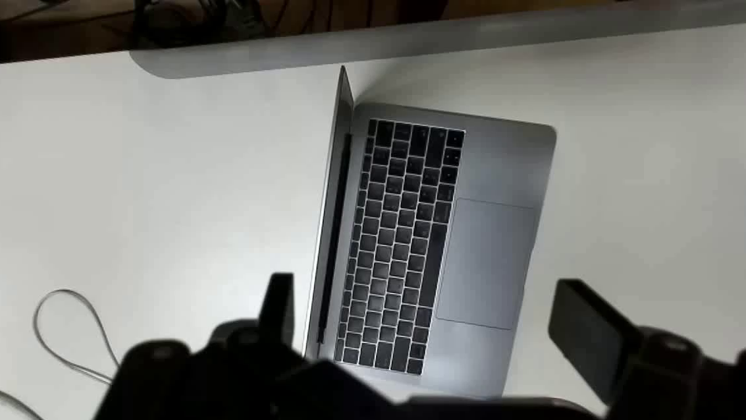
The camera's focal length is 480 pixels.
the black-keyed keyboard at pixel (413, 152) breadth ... 4 in
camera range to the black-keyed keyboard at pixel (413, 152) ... 20 in
